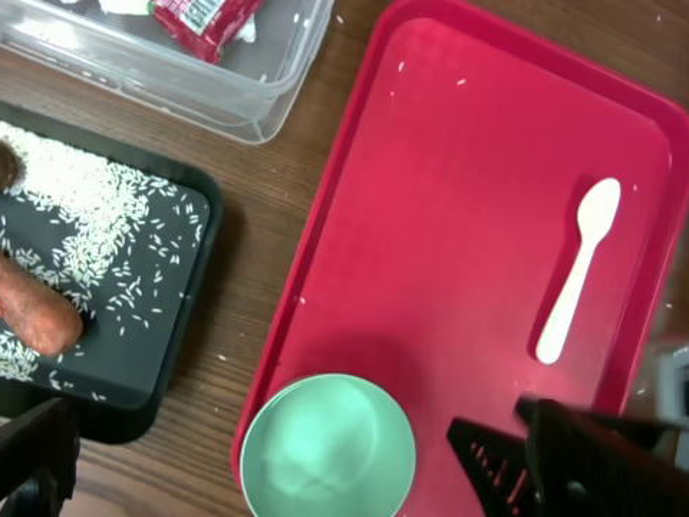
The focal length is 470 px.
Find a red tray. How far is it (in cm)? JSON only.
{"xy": [342, 309], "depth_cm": 35.5}
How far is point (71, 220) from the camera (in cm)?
32.2
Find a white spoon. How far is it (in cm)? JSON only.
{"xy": [576, 270], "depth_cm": 37.7}
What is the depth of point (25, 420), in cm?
8.0
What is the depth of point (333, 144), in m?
0.35
